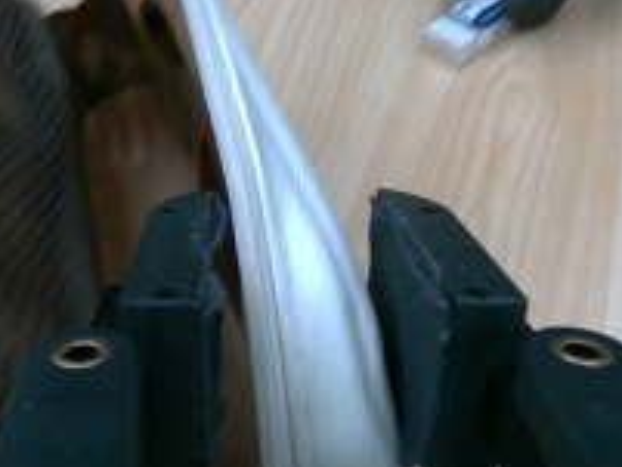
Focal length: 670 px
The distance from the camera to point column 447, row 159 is 9.0 inches.
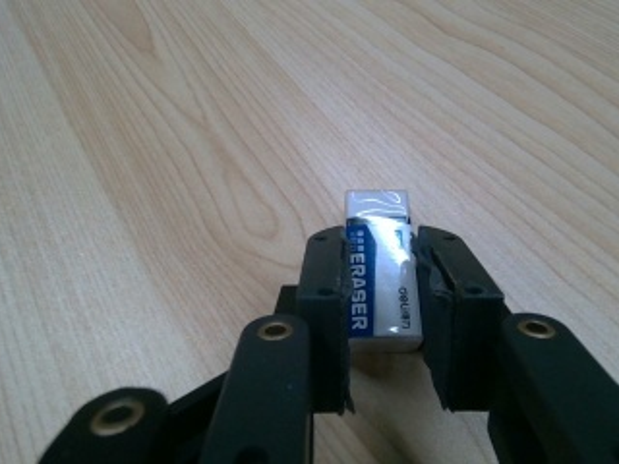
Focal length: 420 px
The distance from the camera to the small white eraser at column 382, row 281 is 3.3 inches.
